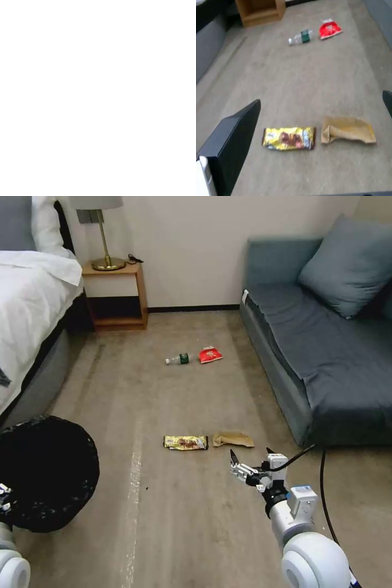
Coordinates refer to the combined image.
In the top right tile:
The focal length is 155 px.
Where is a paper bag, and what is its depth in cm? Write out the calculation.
Position in the image: (347, 130)
Opposite edges: (321, 130), (372, 130)
Span in pixels = 372 - 321 = 51 px
Physical span ~ 16.6 cm
Depth = focal length * physical span / span in pixels = 155 * 16.6 / 51 = 50.5 cm
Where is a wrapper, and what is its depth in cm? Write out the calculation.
Position in the image: (288, 137)
Opposite edges: (262, 139), (314, 138)
Span in pixels = sqrt((314 - 262)**2 + (139 - 138)**2) = 52 px
Physical span ~ 19.8 cm
Depth = focal length * physical span / span in pixels = 155 * 19.8 / 52 = 59.0 cm
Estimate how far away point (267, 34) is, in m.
1.34
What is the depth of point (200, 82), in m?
1.01
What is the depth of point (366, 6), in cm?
127.7
